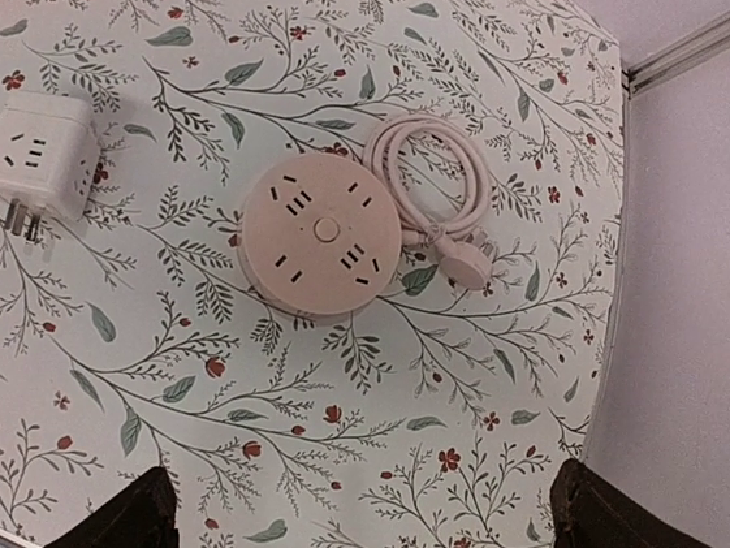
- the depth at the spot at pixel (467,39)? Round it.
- 0.37 m
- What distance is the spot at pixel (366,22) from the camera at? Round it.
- 0.33 m
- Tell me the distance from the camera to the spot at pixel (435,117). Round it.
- 0.33 m
